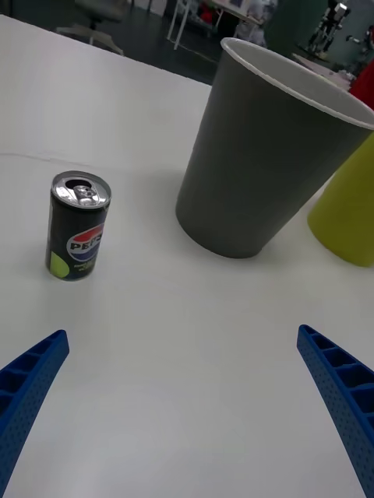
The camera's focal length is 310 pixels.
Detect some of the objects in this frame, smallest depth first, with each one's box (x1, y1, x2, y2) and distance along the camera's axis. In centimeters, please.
1. black pepsi can: [46, 170, 111, 280]; 26.4 cm
2. gray cup: [176, 38, 374, 258]; 30.5 cm
3. yellow cup: [308, 133, 374, 267]; 53.1 cm
4. gray office chair: [56, 0, 126, 55]; 280.9 cm

